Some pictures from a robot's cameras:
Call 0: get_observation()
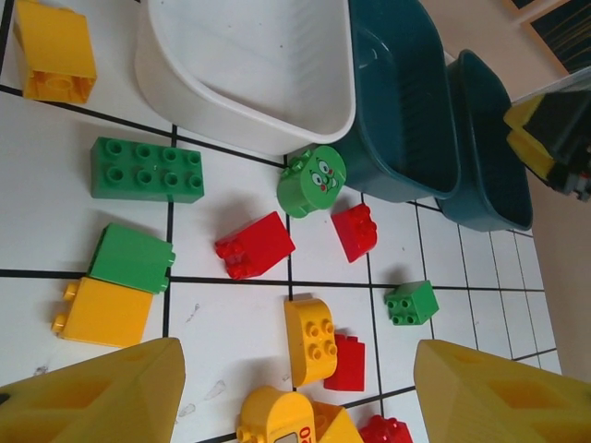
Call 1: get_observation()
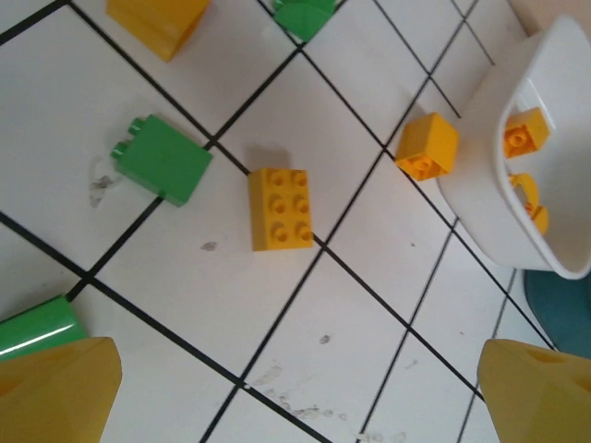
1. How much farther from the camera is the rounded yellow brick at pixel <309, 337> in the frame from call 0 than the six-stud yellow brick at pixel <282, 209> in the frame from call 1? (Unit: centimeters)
5.7 centimetres
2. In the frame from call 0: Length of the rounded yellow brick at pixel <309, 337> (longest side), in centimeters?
6.3 centimetres
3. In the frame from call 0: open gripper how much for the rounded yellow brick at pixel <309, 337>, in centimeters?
3.6 centimetres
